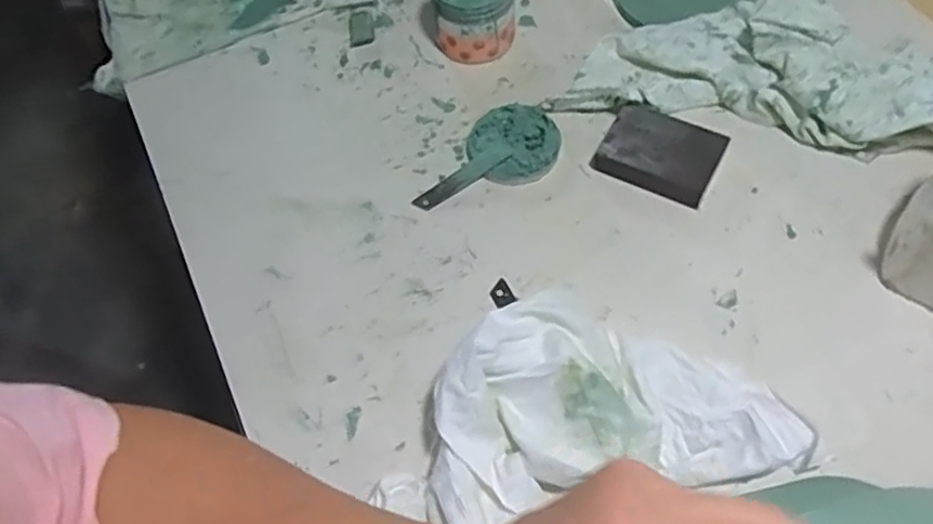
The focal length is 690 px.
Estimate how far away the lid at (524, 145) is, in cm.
63.9
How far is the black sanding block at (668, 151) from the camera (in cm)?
61.6
